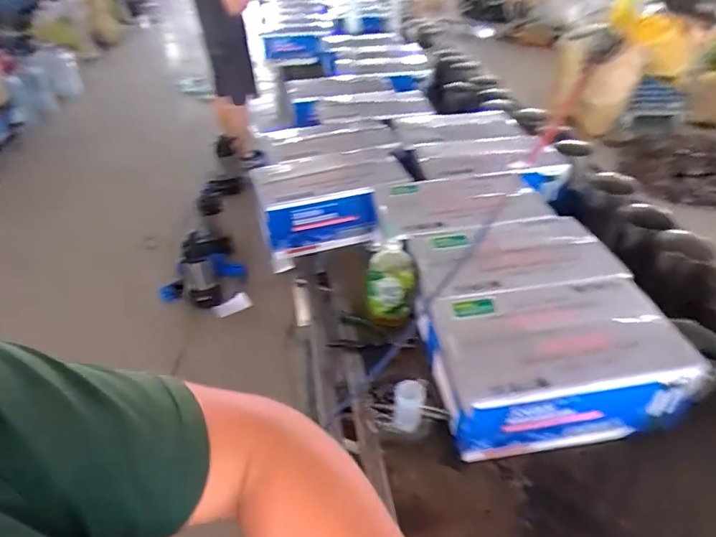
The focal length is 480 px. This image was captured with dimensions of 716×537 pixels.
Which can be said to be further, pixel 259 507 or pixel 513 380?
pixel 513 380

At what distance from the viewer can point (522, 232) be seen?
3.623 feet

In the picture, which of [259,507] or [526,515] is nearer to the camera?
[259,507]

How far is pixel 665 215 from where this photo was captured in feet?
3.86

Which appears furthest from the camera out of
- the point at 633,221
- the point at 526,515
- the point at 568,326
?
the point at 633,221

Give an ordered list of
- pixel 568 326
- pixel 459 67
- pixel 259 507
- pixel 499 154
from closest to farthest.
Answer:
pixel 259 507 < pixel 568 326 < pixel 499 154 < pixel 459 67

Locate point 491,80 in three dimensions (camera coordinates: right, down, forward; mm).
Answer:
(538, -754, 1949)

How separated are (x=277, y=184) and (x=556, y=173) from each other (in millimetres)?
773

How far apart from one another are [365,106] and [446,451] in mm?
1301

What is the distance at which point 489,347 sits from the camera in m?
0.85

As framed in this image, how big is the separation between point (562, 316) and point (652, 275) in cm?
41.0

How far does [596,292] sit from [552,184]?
0.51 m

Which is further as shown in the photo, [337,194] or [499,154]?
[499,154]

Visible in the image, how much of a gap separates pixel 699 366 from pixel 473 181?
2.337ft

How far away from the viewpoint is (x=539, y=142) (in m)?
1.43

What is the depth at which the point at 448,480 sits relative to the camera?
822mm

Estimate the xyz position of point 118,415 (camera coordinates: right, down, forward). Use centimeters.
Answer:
(-14.3, 8.7, 28.8)

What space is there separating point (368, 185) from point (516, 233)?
0.44 meters

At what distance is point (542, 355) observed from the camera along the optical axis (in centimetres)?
82.1

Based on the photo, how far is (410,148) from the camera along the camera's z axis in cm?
151.0

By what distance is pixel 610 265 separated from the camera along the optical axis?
0.99 meters

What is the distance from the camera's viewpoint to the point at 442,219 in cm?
116.1

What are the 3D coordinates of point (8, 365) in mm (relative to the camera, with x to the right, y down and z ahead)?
(-185, 51, 258)
